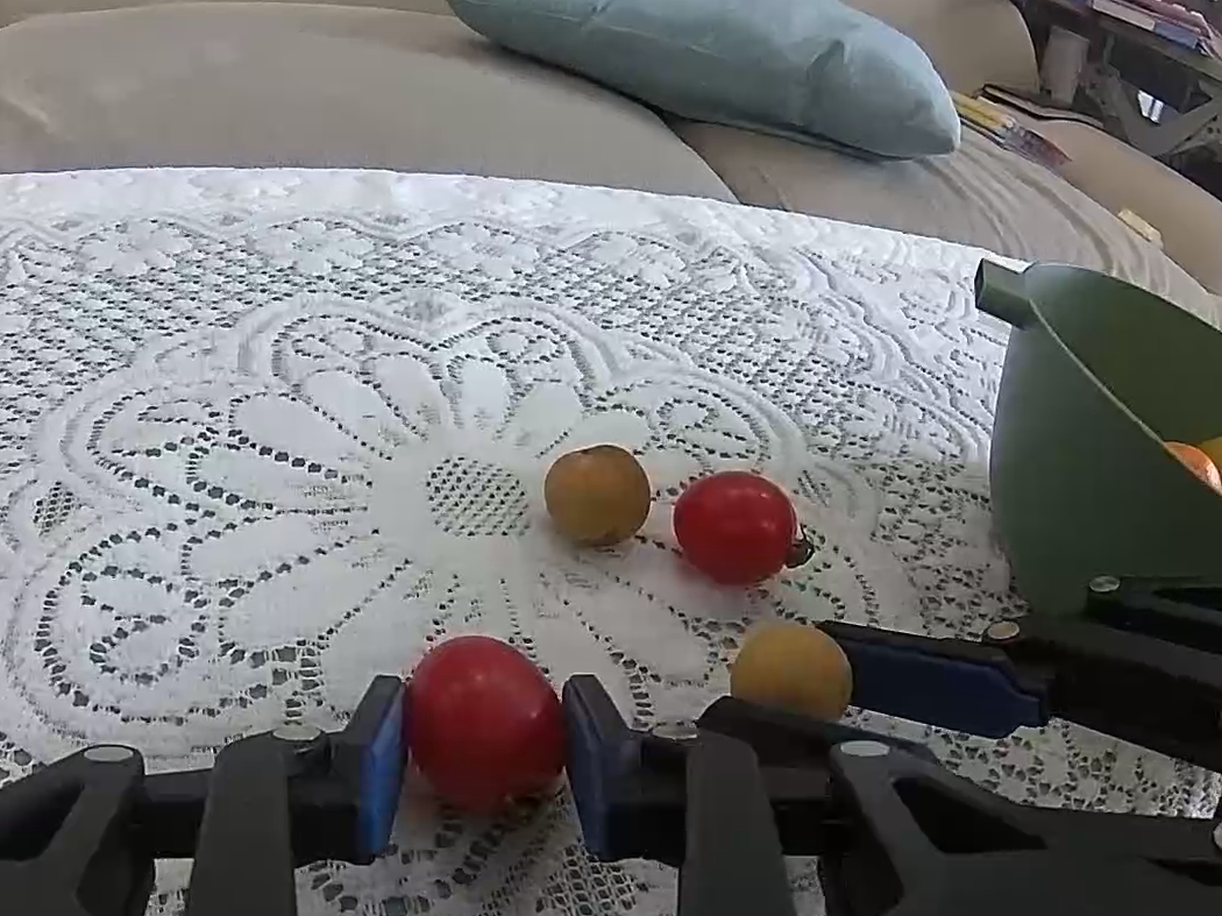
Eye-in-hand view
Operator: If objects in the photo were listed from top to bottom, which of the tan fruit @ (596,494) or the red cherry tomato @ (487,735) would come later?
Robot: the red cherry tomato
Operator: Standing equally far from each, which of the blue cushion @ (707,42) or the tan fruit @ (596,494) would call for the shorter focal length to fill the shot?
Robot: the blue cushion
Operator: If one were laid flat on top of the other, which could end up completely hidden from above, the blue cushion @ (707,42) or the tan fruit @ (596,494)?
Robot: the tan fruit
